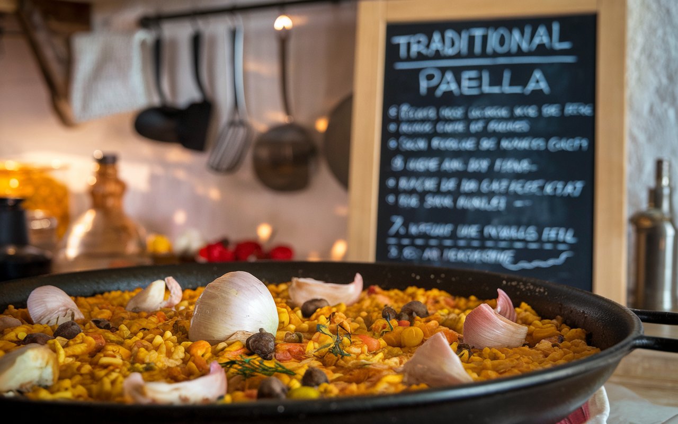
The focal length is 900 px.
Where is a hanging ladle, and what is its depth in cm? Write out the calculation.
Location: (285, 138)
Endpoints: (284, 15), (284, 190)
Apparent size = 190 - 15 = 175 px
Real size ≈ 34.9 cm
Depth = focal length · real size / apparent size = 900 · 34.9 / 175 = 179.5 cm
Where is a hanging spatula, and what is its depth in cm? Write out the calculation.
Location: (237, 119)
Endpoints: (228, 172), (241, 27)
Apparent size = √((241 - 228)² + (172 - 27)²) = 146 px
Real size ≈ 30.5 cm
Depth = focal length · real size / apparent size = 900 · 30.5 / 146 = 188.0 cm
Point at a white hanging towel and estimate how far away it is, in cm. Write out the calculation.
Location: (110, 73)
Endpoints: (75, 120), (144, 29)
Apparent size = √((144 - 75)² + (120 - 29)²) = 114 px
Real size ≈ 24.5 cm
Depth = focal length · real size / apparent size = 900 · 24.5 / 114 = 193.4 cm
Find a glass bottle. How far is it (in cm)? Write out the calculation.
Location: (103, 227)
Endpoints: (97, 268), (115, 154)
Apparent size = √((115 - 97)² + (268 - 154)²) = 115 px
Real size ≈ 22.3 cm
Depth = focal length · real size / apparent size = 900 · 22.3 / 115 = 174.5 cm
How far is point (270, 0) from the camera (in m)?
1.846
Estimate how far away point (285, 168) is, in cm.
179.1
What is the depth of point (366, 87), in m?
1.558
